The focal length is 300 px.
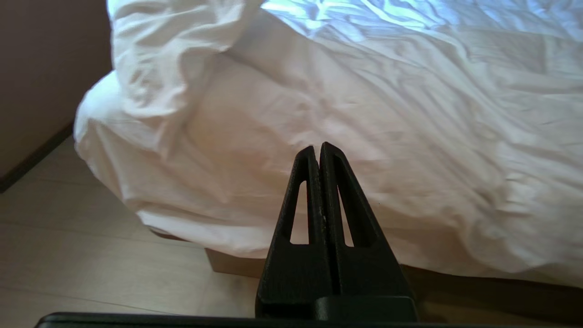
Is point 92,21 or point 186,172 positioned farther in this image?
point 92,21

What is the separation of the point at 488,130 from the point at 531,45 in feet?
1.048

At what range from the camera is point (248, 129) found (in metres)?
0.417

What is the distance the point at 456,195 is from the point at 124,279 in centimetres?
88.2

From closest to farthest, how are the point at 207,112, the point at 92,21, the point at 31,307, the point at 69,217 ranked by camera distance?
the point at 207,112 → the point at 31,307 → the point at 69,217 → the point at 92,21

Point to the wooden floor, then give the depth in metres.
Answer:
[68, 254], 0.918 metres

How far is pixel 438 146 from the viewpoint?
1.274 ft

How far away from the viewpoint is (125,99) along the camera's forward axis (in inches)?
16.72

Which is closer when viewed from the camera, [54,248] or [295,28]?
[295,28]

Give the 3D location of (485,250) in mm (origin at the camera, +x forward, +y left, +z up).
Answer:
(420, -276, -116)

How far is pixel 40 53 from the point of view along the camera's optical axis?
3.863 feet

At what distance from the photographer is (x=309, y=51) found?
44.8 centimetres

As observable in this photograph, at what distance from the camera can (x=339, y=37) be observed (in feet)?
1.923

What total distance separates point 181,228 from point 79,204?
2.276ft

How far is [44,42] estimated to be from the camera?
1189mm

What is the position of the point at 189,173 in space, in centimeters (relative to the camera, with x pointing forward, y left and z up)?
(44.3, 14.9, -0.7)

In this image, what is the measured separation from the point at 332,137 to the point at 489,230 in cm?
24.7

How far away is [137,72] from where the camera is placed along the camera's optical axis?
0.417 meters
